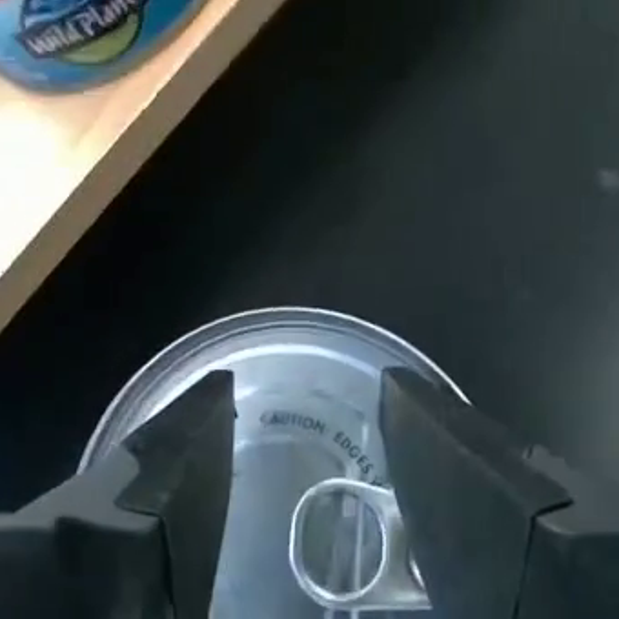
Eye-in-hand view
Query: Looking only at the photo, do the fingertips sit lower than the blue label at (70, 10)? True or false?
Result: true
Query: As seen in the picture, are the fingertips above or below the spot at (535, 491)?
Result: above
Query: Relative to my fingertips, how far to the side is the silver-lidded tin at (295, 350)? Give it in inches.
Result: left: 0.1 inches
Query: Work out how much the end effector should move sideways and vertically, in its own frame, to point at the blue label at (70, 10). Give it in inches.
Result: left: 2.0 inches / up: 2.8 inches
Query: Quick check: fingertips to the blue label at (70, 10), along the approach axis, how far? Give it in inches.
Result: 1.6 inches
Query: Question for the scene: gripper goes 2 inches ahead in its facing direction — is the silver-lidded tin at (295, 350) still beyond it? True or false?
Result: false
